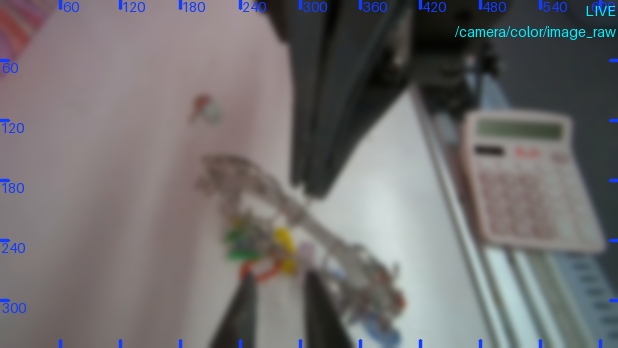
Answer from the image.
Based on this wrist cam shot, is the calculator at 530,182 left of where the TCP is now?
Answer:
no
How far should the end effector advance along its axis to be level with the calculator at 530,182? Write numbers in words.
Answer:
seventeen centimetres
